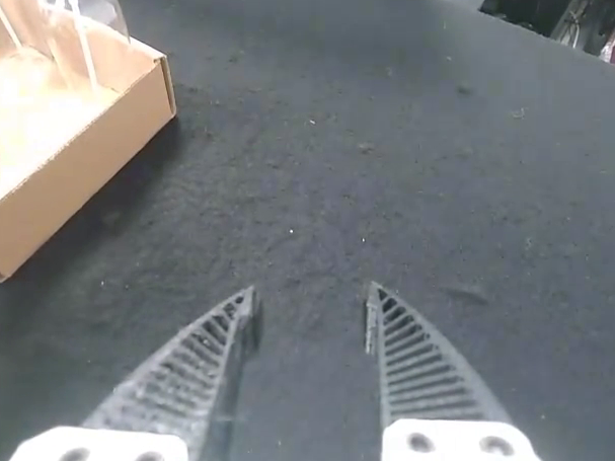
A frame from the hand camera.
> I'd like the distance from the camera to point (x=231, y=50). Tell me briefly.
The depth of point (x=231, y=50) is 0.364 metres.
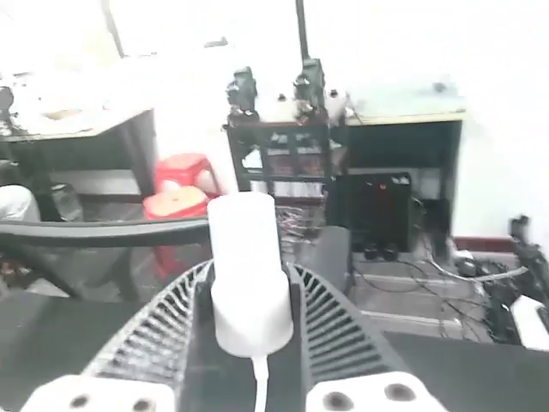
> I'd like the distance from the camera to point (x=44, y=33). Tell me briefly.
The depth of point (x=44, y=33) is 2.139 metres.
